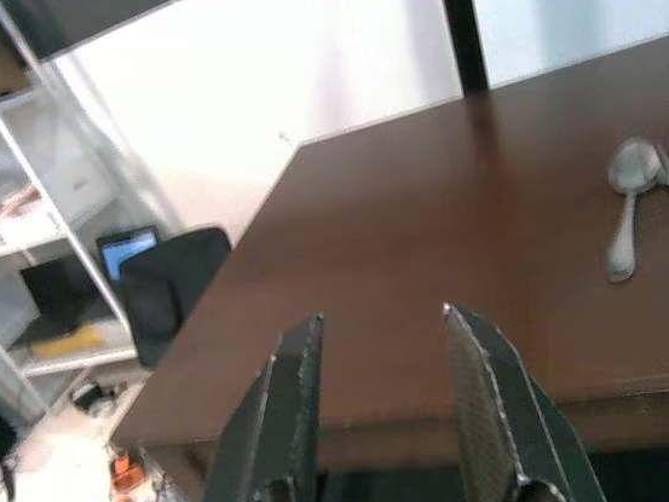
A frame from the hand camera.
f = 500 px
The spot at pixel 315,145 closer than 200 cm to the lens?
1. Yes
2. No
1.
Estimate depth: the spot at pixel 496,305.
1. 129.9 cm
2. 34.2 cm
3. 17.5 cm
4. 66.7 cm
2.
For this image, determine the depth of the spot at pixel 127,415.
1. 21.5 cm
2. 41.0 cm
2.
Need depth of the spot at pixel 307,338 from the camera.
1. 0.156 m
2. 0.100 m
2.
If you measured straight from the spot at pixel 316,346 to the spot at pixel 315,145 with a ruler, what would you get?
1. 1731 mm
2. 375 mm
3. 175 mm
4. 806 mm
4.
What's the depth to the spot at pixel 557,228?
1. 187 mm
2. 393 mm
2.
